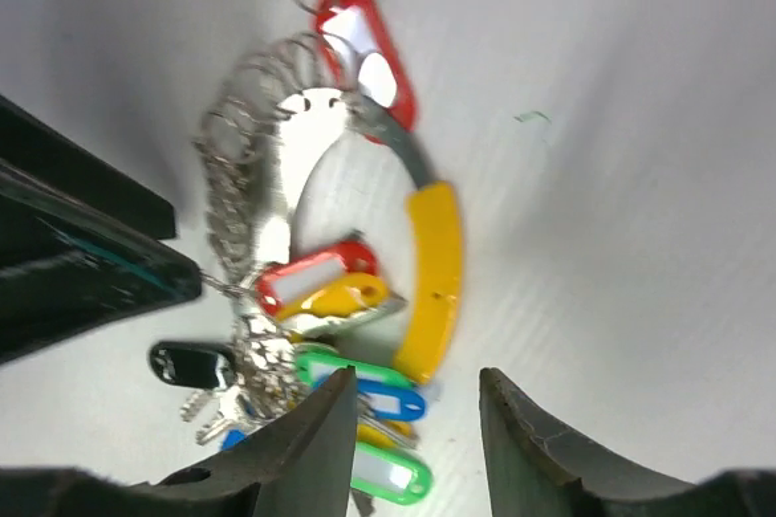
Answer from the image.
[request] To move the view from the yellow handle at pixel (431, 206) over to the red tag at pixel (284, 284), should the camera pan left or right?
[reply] left
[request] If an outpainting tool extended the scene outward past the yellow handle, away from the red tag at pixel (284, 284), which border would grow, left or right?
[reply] right
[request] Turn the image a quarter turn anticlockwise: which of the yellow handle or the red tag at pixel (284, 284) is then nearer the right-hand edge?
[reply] the red tag
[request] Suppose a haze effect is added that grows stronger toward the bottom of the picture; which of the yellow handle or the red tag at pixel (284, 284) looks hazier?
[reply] the red tag
